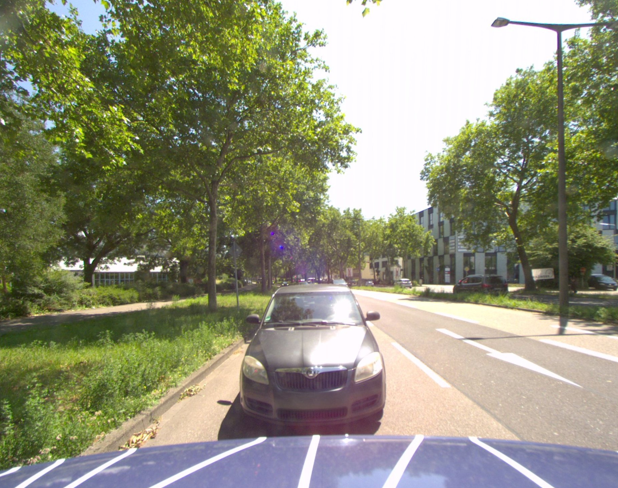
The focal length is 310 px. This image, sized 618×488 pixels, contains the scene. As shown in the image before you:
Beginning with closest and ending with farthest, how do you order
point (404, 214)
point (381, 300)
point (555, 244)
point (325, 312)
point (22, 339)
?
1. point (325, 312)
2. point (22, 339)
3. point (381, 300)
4. point (555, 244)
5. point (404, 214)

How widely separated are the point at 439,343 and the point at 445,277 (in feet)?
181

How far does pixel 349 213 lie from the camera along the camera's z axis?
57.5 meters

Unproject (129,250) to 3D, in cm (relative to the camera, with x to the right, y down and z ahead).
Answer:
(-2086, 92, 3641)

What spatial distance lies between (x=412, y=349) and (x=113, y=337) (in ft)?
24.7

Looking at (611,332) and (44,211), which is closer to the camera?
(611,332)

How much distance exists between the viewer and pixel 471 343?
720 centimetres

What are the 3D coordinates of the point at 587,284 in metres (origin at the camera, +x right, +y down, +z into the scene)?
(31.25, 4.61, 33.08)

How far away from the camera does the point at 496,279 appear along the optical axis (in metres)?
18.6

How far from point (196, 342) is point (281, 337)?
364 centimetres

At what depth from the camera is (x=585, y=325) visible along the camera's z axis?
366 inches

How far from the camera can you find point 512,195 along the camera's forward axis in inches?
1216

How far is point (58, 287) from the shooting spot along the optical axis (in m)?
15.4

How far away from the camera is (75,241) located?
26.6 m

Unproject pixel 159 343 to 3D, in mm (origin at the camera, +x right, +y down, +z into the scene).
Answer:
(-3555, 2380, 7120)

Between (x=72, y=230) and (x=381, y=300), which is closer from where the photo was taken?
(x=381, y=300)

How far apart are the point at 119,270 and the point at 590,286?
68.2 meters

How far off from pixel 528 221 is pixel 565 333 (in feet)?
73.5

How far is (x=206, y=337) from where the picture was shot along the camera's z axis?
7287mm

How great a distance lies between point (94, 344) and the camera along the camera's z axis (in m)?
6.79

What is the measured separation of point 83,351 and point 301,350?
5.78 meters

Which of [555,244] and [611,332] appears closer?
[611,332]

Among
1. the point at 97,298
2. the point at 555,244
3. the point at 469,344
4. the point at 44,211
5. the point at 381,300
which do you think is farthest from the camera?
the point at 555,244
